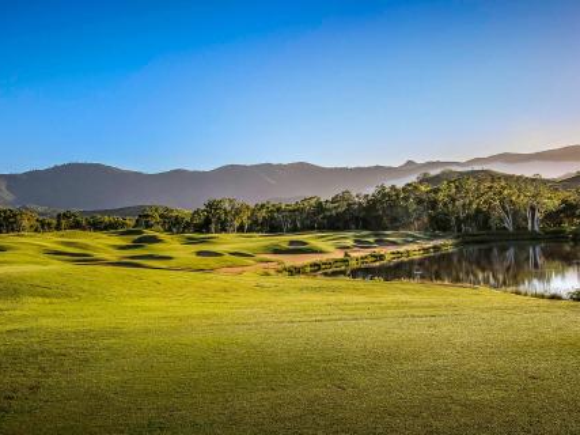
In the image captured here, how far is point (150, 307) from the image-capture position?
83.5 ft

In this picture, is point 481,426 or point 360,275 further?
point 360,275

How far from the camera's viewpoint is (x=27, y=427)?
34.5 feet

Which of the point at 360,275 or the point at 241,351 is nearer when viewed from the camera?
the point at 241,351

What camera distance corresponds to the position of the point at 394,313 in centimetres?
2386

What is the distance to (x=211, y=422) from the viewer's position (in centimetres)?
1079

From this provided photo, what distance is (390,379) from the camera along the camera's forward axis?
13334mm

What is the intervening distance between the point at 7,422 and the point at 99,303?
16.3 meters

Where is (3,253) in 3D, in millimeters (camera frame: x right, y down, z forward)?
(-29894, 3782, 54930)

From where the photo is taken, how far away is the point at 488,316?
2276 cm

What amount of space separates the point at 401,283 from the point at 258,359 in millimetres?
33391

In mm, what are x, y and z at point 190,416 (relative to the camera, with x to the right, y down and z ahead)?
(-2014, 4039, 11032)

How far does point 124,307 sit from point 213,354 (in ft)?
36.8

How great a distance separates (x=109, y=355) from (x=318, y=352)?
5.97 m

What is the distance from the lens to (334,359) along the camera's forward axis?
15.0m

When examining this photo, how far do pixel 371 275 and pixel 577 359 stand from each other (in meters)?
52.6

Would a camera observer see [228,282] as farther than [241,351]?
Yes

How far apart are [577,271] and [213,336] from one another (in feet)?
194

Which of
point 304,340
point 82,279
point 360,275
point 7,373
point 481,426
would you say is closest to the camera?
point 481,426

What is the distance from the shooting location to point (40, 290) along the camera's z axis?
28.6 m

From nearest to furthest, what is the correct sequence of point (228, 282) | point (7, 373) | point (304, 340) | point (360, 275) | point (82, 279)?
point (7, 373)
point (304, 340)
point (82, 279)
point (228, 282)
point (360, 275)

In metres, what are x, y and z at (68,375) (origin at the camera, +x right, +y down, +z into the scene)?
(-5.63, 4.03, 13.54)

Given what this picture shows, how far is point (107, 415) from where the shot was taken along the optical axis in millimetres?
11053
